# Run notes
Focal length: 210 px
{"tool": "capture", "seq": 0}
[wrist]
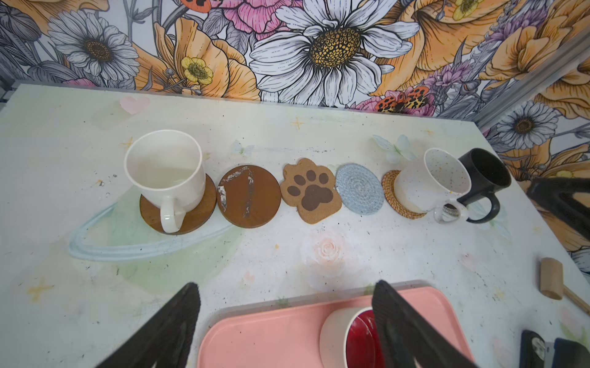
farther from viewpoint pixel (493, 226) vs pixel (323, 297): Pixel (493, 226)
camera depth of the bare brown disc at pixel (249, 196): 35.5cm
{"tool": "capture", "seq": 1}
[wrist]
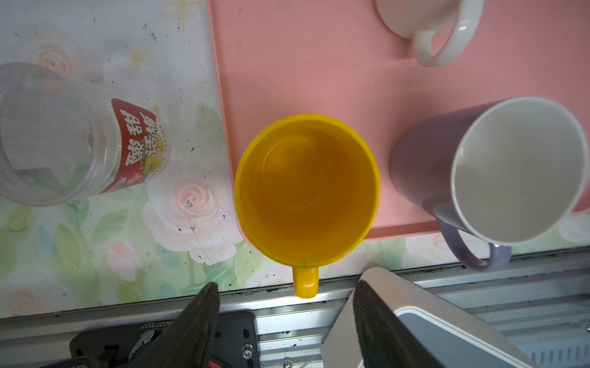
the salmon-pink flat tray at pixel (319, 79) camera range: 20.1cm
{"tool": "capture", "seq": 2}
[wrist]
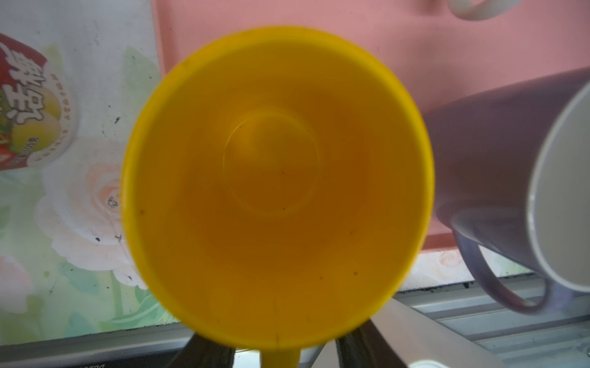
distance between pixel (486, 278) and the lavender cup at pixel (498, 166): 9.4cm
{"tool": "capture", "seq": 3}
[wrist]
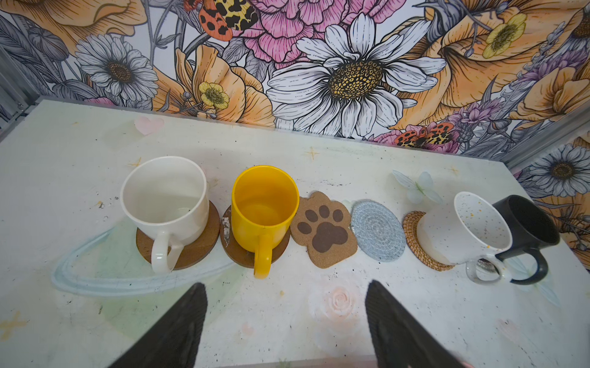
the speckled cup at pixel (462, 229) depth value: 29.7cm
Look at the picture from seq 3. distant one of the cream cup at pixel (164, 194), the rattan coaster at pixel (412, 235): The rattan coaster
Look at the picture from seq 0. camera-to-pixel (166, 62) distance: 41.5cm
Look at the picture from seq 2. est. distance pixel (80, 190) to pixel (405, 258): 19.4cm
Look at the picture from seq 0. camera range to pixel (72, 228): 28.8cm
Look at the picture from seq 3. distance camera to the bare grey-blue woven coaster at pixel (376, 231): 37.4cm
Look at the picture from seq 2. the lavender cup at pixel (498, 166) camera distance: 8.6cm
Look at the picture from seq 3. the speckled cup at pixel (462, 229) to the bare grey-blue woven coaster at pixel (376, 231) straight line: 12.1cm
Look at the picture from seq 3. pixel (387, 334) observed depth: 7.9cm
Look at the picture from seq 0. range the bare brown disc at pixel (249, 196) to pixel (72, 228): 24.7cm
